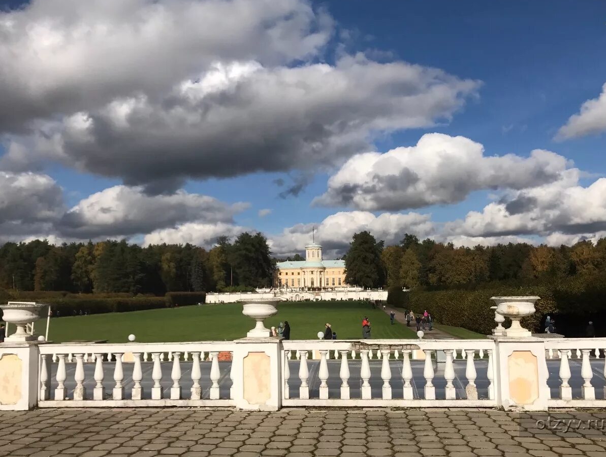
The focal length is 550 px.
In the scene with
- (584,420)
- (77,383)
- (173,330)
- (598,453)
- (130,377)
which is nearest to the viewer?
(598,453)

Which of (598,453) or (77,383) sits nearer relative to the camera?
(598,453)

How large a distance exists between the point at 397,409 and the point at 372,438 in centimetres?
163

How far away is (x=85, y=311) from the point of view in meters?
72.4

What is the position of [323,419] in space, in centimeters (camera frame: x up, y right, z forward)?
(-260, 28, 746)

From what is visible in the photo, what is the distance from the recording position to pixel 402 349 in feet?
29.2

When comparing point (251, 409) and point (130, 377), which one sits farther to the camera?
point (130, 377)

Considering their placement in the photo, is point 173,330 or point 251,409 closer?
point 251,409

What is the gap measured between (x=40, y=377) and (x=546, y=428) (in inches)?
292

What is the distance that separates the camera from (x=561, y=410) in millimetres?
7837

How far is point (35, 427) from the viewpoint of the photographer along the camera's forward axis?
7.34m

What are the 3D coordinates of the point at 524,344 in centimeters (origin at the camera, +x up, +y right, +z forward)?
(-167, 318, 791)

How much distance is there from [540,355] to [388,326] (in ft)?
118

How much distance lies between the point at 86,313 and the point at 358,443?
7316cm

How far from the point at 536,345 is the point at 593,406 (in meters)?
1.18

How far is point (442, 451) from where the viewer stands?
19.5ft

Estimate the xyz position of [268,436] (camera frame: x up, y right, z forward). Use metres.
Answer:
(-2.53, -0.42, 6.66)

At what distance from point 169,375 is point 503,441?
398 inches

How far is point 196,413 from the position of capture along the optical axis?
26.3 ft

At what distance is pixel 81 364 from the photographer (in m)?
8.62

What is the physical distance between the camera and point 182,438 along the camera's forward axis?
21.6 feet

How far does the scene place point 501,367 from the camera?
790 centimetres

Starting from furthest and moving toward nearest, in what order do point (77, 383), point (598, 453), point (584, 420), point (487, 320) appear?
1. point (487, 320)
2. point (77, 383)
3. point (584, 420)
4. point (598, 453)
